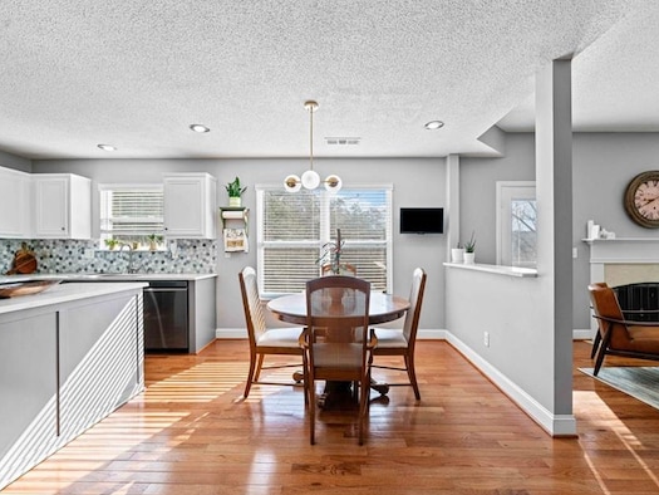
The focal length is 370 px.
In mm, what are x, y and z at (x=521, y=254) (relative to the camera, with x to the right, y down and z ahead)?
(2514, 91, 4794)

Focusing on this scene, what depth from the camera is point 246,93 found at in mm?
2947

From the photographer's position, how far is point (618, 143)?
4617 mm

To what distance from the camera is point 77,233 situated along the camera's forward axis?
480cm

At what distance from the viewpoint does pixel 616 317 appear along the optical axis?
3264mm

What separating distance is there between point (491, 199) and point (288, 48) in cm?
358

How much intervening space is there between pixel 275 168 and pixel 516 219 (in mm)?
3262

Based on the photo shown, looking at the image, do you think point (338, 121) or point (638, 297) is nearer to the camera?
point (338, 121)

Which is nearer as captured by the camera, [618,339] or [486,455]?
[486,455]

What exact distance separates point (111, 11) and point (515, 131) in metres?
4.47

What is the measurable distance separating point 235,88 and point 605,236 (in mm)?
4512

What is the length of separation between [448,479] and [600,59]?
298 centimetres

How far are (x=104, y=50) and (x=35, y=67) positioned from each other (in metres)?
0.62

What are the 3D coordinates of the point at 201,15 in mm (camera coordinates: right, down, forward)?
(-664, -1206, 1964)

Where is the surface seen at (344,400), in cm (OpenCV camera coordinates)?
(12, 122, 296)

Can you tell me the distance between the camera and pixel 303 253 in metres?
5.03

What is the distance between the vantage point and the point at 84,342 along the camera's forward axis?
2.47 metres

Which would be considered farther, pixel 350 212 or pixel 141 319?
pixel 350 212

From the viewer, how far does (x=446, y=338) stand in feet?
15.9

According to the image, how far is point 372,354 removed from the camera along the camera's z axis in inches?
102

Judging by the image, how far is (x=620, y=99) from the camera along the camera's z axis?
3.47 metres

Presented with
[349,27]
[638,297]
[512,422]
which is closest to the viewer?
[349,27]

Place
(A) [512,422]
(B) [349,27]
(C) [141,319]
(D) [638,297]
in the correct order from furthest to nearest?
1. (D) [638,297]
2. (C) [141,319]
3. (A) [512,422]
4. (B) [349,27]
